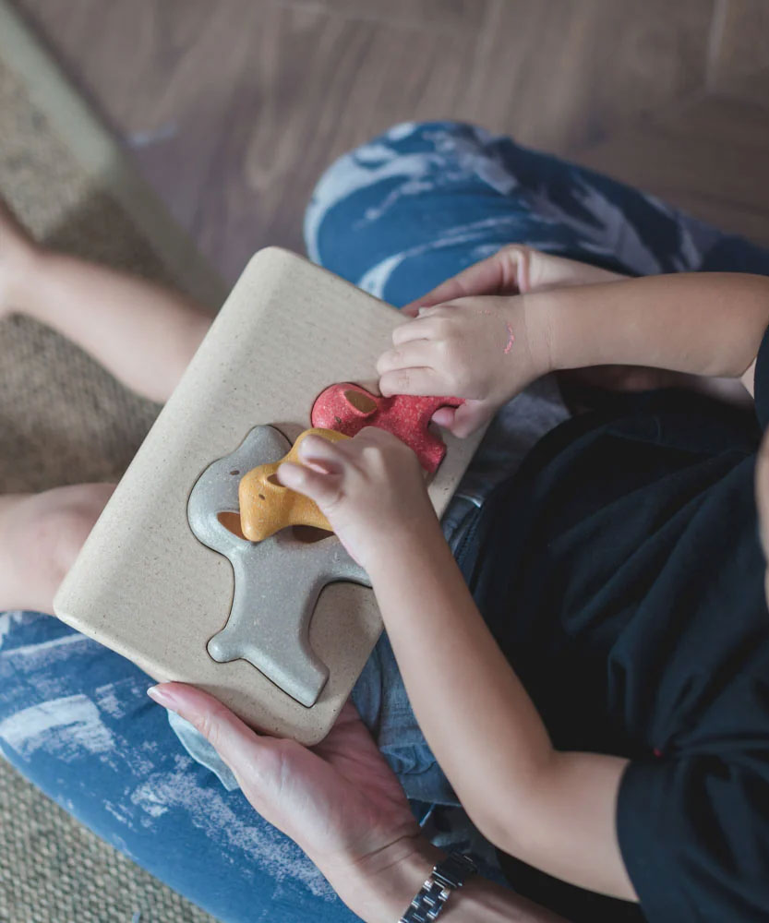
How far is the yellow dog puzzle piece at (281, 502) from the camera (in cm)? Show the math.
Edges: (314, 428), (314, 528)
Actual span ≈ 5.7 cm
Apparent span = 528 − 428 = 100 px
Focal length ≈ 840 px
Distance = focal length × actual span ÷ apparent span = 840 × 5.7 ÷ 100 = 47.9 cm
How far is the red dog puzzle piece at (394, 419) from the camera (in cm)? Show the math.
Edges: (311, 409), (445, 447)
Actual span ≈ 8.7 cm
Apparent span = √((445 − 311)² + (447 − 409)²) = 139 px
Distance = focal length × actual span ÷ apparent span = 840 × 8.7 ÷ 139 = 52.6 cm
